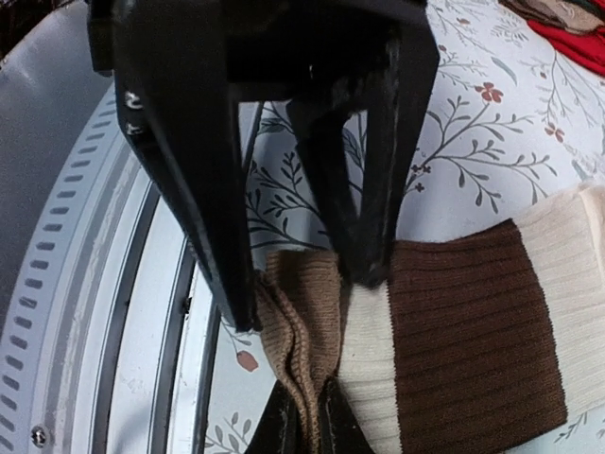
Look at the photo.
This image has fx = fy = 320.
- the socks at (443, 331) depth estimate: 9.7 centimetres
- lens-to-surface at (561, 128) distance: 14.3 centimetres
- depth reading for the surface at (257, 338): 11.0 centimetres
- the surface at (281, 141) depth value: 15.3 centimetres
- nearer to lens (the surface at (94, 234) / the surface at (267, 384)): the surface at (267, 384)
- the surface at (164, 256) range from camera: 12.9 centimetres
